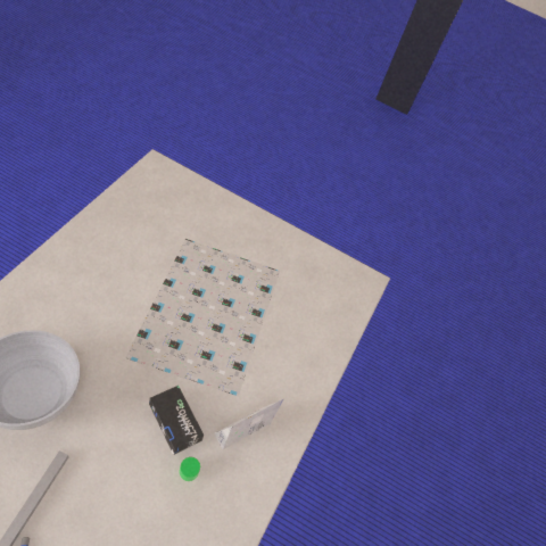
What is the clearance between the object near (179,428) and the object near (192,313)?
Approx. 2.8 cm
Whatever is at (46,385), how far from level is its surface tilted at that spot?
Approx. 0 degrees
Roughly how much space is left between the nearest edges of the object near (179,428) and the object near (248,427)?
Approx. 2.3 cm
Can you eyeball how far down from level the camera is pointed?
Approx. 52 degrees
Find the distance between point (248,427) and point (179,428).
Approx. 11.1 cm
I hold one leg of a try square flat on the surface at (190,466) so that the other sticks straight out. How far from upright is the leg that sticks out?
Approx. 0 degrees
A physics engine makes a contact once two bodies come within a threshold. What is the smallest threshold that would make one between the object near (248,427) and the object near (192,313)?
Approx. 3.7 cm
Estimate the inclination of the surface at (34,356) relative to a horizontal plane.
Approx. 52 degrees
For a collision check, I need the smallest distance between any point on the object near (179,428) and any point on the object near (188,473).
Approx. 1.8 cm
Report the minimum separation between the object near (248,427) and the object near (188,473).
Approx. 4.8 cm
